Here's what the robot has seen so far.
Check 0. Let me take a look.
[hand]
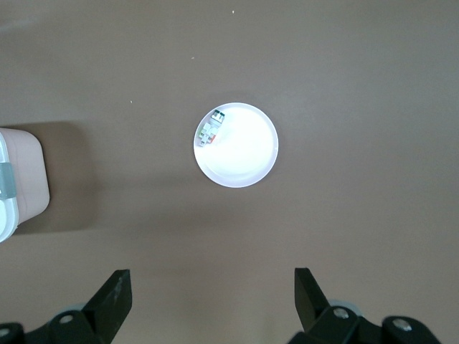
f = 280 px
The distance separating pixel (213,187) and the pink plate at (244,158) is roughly 9.6 centimetres.
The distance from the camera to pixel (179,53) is 60.1 centimetres.
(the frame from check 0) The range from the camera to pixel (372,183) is 62.3 centimetres.
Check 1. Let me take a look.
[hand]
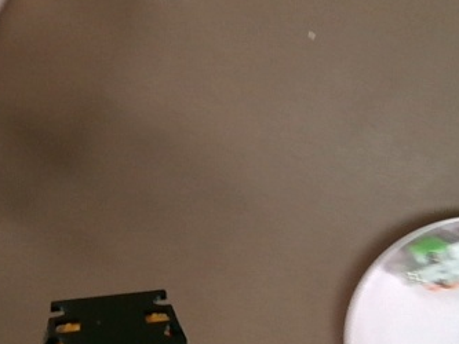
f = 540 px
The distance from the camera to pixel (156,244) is 42.3 centimetres.
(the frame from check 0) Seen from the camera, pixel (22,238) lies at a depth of 66.5 centimetres.
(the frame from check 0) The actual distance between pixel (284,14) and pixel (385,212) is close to 49.1 centimetres.
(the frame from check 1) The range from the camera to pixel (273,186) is 41.9 centimetres.
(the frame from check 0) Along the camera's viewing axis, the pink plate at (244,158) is 62.3 centimetres out.
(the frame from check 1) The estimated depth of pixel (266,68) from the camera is 41.4 centimetres.
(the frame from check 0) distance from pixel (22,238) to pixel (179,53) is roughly 57.7 centimetres
